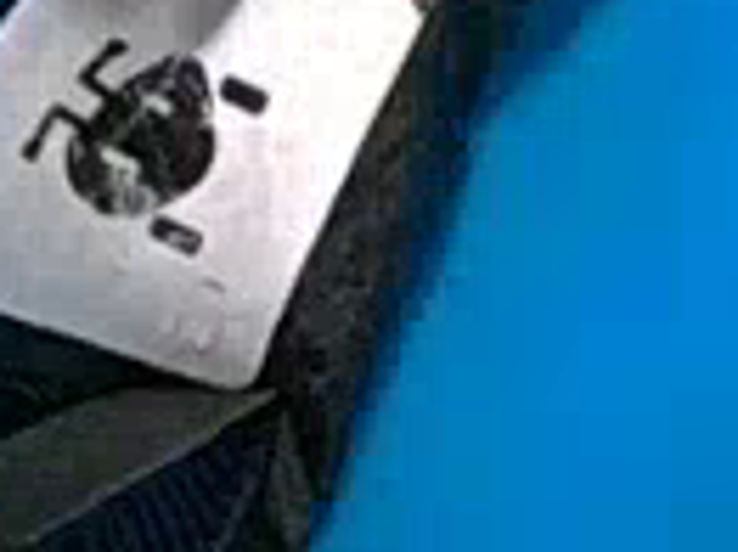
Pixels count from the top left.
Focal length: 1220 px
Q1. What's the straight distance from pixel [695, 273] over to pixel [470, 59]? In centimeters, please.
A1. 4.9

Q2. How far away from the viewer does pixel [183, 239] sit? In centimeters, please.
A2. 18.7

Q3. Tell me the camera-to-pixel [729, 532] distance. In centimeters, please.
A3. 18.2

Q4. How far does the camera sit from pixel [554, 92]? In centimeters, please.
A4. 20.4

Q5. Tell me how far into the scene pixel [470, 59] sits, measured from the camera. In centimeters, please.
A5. 18.8

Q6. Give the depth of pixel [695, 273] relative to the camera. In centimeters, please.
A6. 19.1

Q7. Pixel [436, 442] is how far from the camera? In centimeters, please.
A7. 19.6

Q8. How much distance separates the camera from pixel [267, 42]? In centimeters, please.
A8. 18.6

